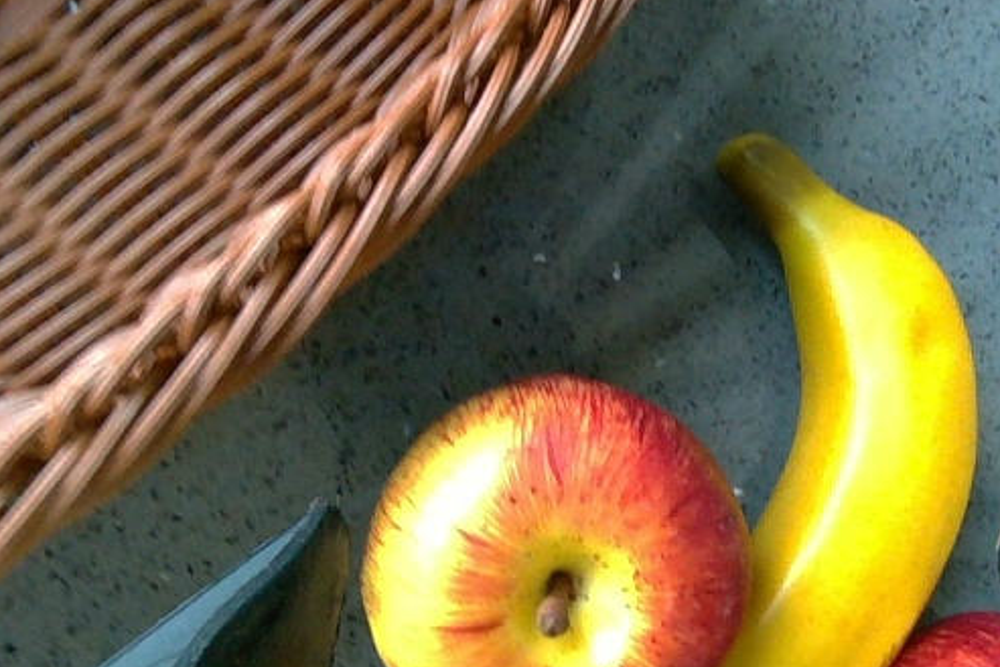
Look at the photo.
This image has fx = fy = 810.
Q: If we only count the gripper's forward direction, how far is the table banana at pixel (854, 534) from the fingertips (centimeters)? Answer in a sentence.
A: The axial distance from the jaws to the table banana at pixel (854, 534) is 5.7 cm.
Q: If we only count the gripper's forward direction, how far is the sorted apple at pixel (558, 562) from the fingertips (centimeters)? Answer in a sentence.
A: The axial distance from the jaws to the sorted apple at pixel (558, 562) is 2.8 cm.
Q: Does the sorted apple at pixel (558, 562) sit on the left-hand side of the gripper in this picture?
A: yes
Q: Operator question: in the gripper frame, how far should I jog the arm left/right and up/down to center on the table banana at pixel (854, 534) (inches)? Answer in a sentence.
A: The in-plane displacement from the gripper axis to the table banana at pixel (854, 534) amounts to 1.9 in right and 2.1 in down.
